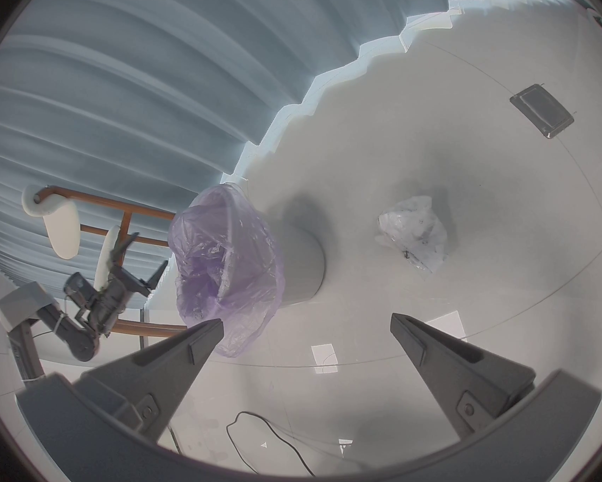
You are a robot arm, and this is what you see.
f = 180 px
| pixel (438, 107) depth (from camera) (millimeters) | 269 |
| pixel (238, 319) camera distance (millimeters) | 210 |
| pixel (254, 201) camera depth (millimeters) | 645 |
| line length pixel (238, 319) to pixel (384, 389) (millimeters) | 296 |
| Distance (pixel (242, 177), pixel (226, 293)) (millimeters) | 667 |
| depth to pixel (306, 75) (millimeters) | 492 |
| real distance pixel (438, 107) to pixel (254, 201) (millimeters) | 613 |
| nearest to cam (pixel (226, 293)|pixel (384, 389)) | pixel (226, 293) |
